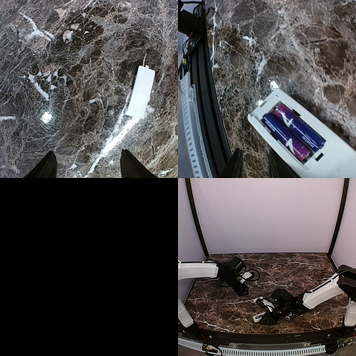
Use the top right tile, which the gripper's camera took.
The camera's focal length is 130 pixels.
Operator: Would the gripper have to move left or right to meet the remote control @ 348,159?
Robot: right
